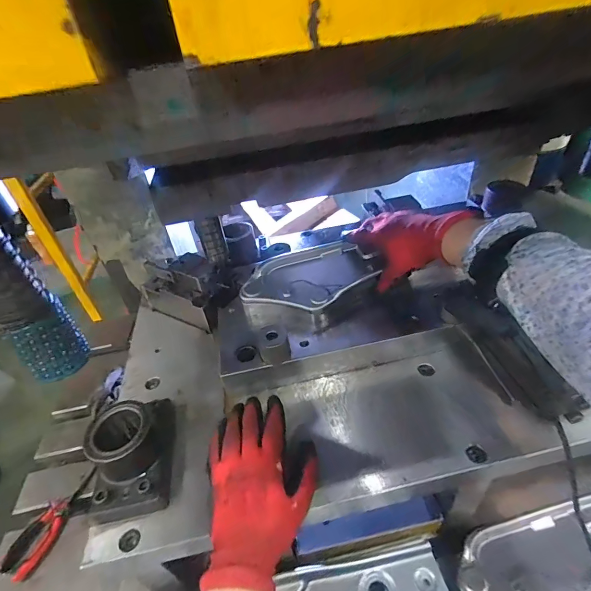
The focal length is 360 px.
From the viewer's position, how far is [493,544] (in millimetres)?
497

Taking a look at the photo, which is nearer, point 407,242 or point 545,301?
point 545,301

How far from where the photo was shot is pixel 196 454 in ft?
1.440

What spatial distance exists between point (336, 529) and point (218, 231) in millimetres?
475

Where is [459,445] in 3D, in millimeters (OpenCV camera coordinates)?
(225, 205, 499)

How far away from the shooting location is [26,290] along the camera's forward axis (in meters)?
0.271

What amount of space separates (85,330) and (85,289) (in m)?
0.134

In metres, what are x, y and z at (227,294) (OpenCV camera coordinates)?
(-0.111, -0.001, 0.594)

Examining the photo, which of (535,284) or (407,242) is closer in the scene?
(535,284)

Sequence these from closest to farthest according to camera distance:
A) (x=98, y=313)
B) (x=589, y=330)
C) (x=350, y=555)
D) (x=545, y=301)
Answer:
1. (x=589, y=330)
2. (x=545, y=301)
3. (x=350, y=555)
4. (x=98, y=313)

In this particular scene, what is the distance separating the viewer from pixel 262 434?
0.399 m

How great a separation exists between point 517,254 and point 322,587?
1.466ft

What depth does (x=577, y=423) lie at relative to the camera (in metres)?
0.393

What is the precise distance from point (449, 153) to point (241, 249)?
0.471 meters

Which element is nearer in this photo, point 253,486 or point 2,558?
point 253,486

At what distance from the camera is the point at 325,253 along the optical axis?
0.582 m

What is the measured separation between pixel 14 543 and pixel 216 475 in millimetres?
480

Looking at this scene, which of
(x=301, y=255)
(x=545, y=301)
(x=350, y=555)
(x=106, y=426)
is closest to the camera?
(x=545, y=301)

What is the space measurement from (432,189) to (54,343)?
4.105 feet

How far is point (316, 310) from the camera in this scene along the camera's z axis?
20.04 inches

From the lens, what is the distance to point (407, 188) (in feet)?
4.551

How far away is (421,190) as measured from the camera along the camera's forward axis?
1.322m

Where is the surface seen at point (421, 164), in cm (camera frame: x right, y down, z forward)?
(11.7, -12.2, 33.8)
